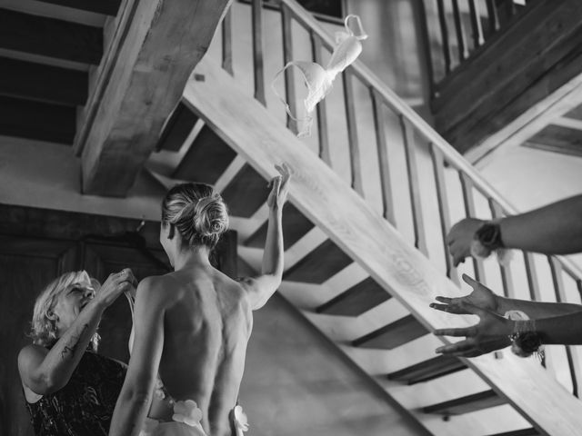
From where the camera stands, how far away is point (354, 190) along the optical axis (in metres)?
3.75

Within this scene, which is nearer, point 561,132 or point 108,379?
point 108,379

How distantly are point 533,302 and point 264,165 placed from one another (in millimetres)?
1975

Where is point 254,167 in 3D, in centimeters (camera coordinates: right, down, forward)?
(-19, -25, 359)

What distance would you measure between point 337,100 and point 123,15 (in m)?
2.12

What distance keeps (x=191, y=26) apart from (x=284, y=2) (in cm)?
115

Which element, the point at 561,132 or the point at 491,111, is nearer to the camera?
the point at 491,111

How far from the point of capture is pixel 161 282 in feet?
6.39

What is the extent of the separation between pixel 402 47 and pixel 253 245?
7.07 feet

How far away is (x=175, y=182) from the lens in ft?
14.3

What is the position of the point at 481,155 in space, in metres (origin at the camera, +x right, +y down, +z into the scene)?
(1.33, -0.43, 4.95)

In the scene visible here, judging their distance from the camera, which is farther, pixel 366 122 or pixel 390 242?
pixel 366 122

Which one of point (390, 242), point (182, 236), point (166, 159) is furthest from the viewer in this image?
point (166, 159)

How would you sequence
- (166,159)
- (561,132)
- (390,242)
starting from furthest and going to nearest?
(561,132), (166,159), (390,242)

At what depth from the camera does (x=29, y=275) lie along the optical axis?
382 centimetres

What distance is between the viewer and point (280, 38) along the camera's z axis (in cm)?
497

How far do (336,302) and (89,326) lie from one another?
2.22 meters

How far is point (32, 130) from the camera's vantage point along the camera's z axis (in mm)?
4289

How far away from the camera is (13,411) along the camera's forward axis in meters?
3.55

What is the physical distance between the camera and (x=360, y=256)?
3.62m

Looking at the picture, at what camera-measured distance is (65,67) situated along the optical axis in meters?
4.04

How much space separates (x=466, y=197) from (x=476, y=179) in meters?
0.12

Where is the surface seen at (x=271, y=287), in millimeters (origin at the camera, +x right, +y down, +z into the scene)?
(-64, 227, 2318)
